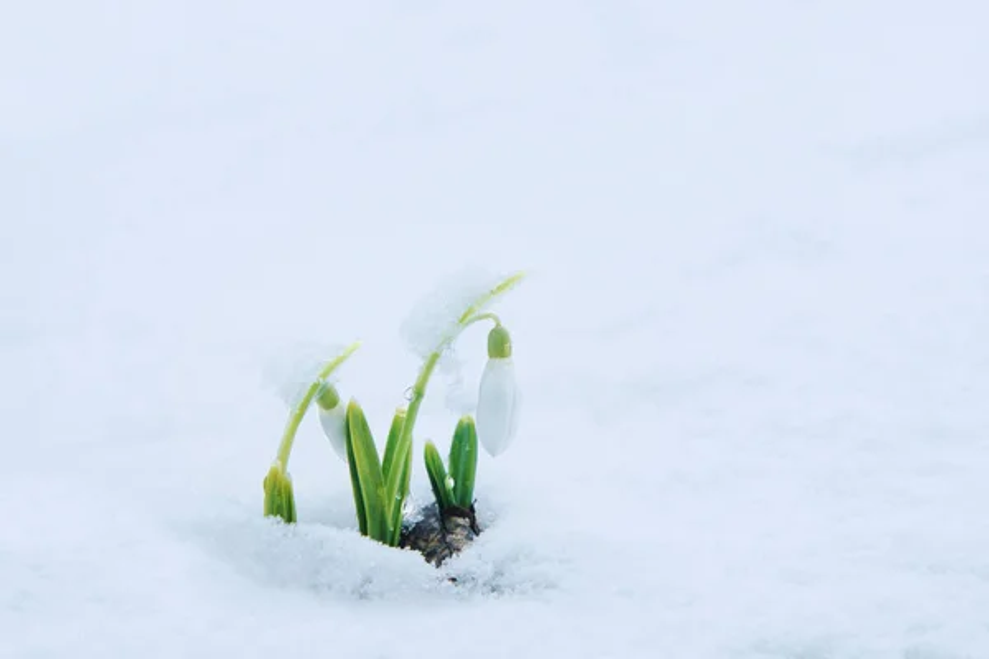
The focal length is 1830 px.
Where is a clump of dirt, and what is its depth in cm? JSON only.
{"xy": [440, 532], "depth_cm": 37.0}
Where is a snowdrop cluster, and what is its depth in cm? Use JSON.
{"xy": [396, 458], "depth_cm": 35.3}
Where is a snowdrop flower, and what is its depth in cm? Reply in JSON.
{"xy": [498, 396], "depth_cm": 34.4}
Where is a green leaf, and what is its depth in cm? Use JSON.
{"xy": [366, 472], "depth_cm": 35.1}
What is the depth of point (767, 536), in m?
0.358
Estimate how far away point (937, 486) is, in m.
0.369
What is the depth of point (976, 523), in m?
0.354
